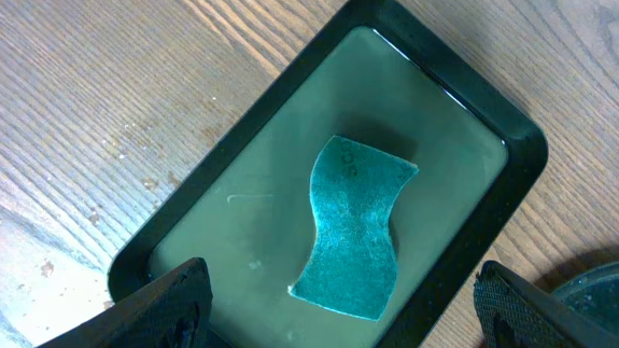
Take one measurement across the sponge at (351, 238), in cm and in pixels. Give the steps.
Real span ≈ 11.4 cm
Edges: (337, 312), (370, 147)
Apparent span = √((370 - 337)² + (312 - 147)²) = 168 px
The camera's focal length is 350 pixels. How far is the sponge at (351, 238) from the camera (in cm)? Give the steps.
Distance from the camera = focal length × real span / apparent span = 350 × 11.4 / 168 = 23.8 cm
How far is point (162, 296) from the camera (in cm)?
7.2
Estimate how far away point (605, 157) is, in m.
0.309
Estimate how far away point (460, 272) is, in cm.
24.7
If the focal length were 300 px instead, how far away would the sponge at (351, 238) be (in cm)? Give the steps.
Distance from the camera = focal length × real span / apparent span = 300 × 11.4 / 168 = 20.4 cm
